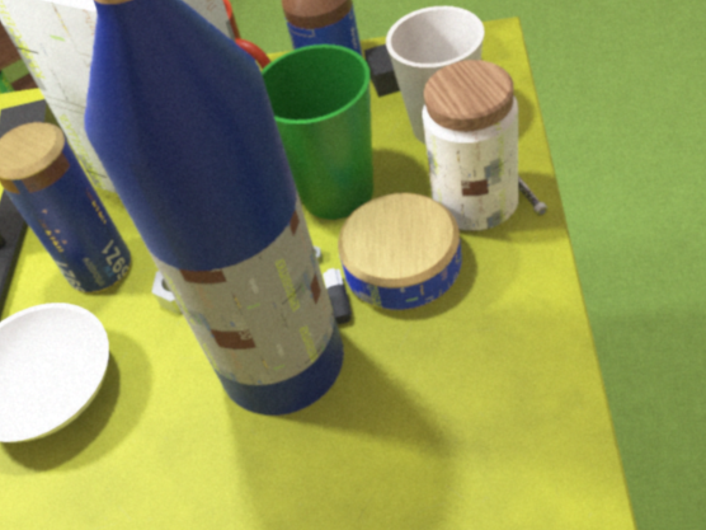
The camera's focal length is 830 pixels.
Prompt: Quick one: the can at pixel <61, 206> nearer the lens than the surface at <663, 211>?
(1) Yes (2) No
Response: (1) Yes

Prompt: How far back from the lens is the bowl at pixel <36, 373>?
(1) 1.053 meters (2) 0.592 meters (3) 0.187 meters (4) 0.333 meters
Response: (2) 0.592 meters

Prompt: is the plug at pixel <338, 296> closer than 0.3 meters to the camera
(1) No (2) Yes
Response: (1) No

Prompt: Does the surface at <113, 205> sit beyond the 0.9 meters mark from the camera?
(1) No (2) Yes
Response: (1) No

